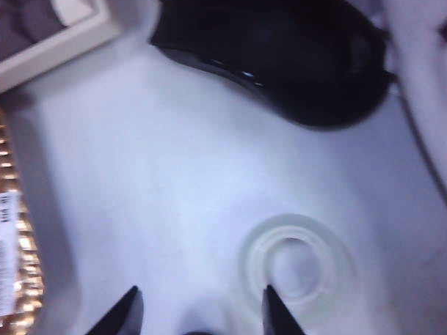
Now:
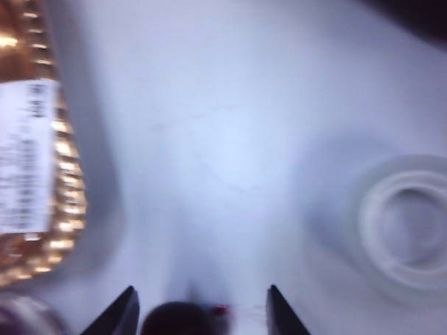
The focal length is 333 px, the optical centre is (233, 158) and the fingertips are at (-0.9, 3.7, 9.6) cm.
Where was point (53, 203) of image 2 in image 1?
[17, 289]
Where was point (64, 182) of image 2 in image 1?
[26, 271]
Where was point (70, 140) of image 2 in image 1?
[30, 236]
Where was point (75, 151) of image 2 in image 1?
[34, 245]
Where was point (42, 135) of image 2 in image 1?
[8, 236]
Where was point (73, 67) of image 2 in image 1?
[34, 173]
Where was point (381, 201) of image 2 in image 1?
[263, 250]
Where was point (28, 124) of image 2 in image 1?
out of view
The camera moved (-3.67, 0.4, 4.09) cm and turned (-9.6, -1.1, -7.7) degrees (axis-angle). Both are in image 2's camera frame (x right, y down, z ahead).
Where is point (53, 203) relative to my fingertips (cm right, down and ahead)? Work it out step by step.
Same point in image 1: (17, 289)
Lens distortion: small
Without the rotation = (17, 289) rotated by (9.6, 1.1, 7.7) degrees = (24, 200)
Shift in x = 24 − 53 = -29 px
Pixels from centre = 24 − 233 = -209 px
Depth = (focal length × move right − pixels from centre × move ahead) / shift = (333 × (-3.67) − (-209) × 4.09) / (-29) = (-1222.11 − (-854.81)) / (-29) = -367.3 / (-29) = 12.7 cm
Right of the camera = (x − centre x) × depth / focal length = (53 − 233) × 12.7 / 333 = -6.9 cm
Down from the camera = (y − centre y) × depth / focal length = (203 − 158) × 12.7 / 333 = 1.7 cm
From the fingertips = (right, down, depth) − fingertips = (-6.9, 1.7, 12.7) − (-0.9, 3.7, 9.6) = (-6.0, -2.0, 3.1) cm
Would the fingertips close on that exact spot? no
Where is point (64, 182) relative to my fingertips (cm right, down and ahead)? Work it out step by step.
Same point in image 1: (26, 271)
Lens distortion: small
Without the rotation = (26, 271) rotated by (9.6, 1.1, 7.7) degrees = (33, 184)
Shift in x = 33 − 64 = -31 px
Pixels from centre = 33 − 233 = -200 px
Depth = (focal length × move right − pixels from centre × move ahead) / shift = (333 × (-3.67) − (-200) × 4.09) / (-31) = (-1222.11 − (-818)) / (-31) = -404.11 / (-31) = 13.0 cm
Right of the camera = (x − centre x) × depth / focal length = (64 − 233) × 13.0 / 333 = -6.6 cm
Down from the camera = (y − centre y) × depth / focal length = (182 − 158) × 13.0 / 333 = 0.9 cm
From the fingertips = (right, down, depth) − fingertips = (-6.6, 0.9, 13.0) − (-0.9, 3.7, 9.6) = (-5.7, -2.8, 3.4) cm
Would the fingertips close on that exact spot? no
